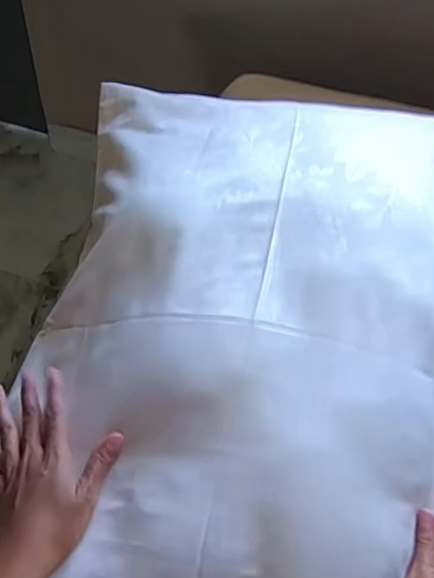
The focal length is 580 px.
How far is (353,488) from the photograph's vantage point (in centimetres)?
44.4

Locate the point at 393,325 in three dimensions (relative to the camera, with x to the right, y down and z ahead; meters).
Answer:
(0.137, 0.029, 0.482)

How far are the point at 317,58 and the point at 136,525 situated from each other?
2.822ft

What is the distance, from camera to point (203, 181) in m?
0.546

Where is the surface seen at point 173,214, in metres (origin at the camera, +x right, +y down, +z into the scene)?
(-0.043, -0.069, 0.527)

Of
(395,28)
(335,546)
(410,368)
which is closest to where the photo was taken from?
(335,546)

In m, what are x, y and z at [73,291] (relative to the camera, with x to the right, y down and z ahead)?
(-0.140, 0.002, 0.540)

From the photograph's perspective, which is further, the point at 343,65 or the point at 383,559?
the point at 343,65

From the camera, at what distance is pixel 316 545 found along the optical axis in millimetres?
427

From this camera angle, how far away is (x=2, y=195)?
120.6 cm

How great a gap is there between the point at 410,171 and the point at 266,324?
212mm

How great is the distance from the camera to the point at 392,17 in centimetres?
97.6

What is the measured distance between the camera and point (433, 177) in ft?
1.844

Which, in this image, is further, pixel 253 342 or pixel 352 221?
pixel 352 221

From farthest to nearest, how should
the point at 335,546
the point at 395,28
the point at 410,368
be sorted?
the point at 395,28, the point at 410,368, the point at 335,546

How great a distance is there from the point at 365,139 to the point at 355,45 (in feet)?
1.708

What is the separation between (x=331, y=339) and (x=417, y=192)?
17.3 cm

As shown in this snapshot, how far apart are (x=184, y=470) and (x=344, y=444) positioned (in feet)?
0.398

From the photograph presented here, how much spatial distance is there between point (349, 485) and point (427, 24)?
826mm

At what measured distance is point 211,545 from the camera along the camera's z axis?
16.41 inches

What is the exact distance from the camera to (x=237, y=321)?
1.550 ft

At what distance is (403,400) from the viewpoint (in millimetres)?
467

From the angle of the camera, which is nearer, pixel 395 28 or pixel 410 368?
pixel 410 368
